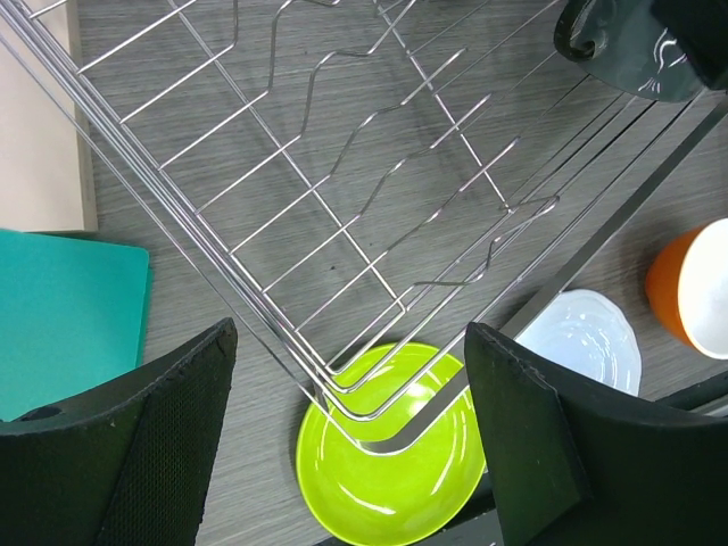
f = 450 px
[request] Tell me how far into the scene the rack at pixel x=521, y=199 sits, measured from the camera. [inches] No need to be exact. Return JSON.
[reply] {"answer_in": 14}
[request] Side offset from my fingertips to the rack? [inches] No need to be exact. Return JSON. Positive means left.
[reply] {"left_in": -5}
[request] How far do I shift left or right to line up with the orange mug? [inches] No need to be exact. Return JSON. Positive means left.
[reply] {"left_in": -11}
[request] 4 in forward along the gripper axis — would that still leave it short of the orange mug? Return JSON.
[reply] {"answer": true}
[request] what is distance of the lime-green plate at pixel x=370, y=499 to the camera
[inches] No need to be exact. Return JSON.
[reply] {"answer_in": 13}
